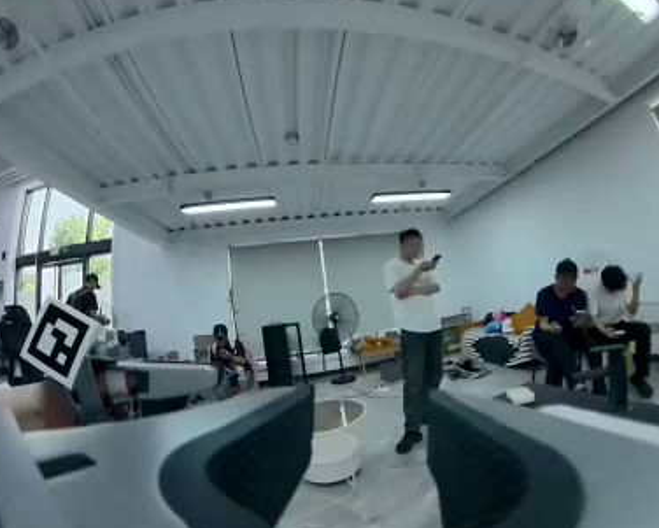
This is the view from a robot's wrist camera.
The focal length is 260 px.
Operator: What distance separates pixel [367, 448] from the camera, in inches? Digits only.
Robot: 77.2
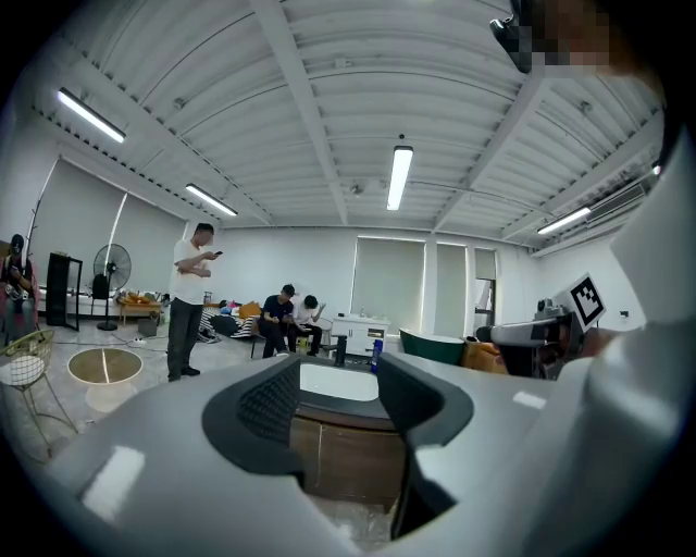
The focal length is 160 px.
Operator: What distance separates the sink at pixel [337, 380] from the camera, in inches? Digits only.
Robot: 30.1
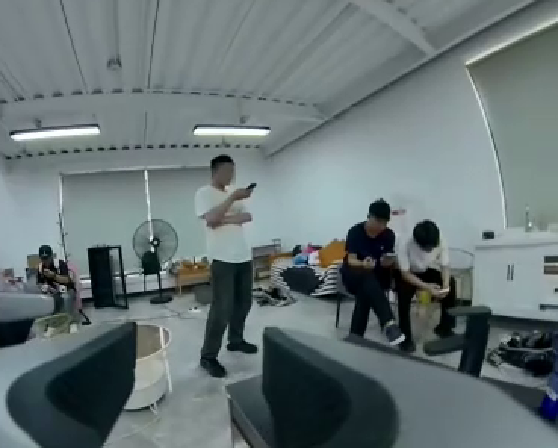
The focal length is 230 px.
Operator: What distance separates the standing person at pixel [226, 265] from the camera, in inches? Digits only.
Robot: 69.1
